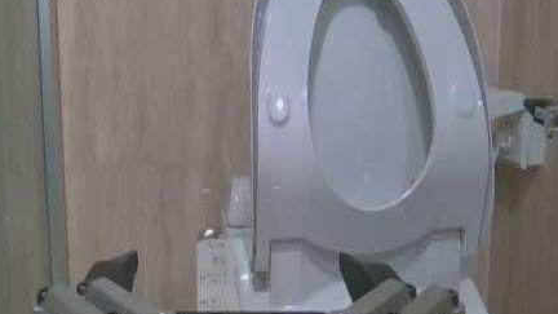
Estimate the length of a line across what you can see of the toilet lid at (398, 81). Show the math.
Actual size ≈ 37.5 cm
Edges: (252, 85), (483, 80)
Apparent size = √((483 - 252)² + (85 - 80)²) = 231 px
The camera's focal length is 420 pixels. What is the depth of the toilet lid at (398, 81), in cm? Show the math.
Depth = focal length × actual size / apparent size = 420 × 37.5 / 231 = 68.2 cm
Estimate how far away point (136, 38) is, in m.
0.966
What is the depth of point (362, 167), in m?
0.723
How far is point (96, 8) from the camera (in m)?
0.960
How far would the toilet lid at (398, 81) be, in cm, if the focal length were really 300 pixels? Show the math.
Depth = focal length × actual size / apparent size = 300 × 37.5 / 231 = 48.7 cm
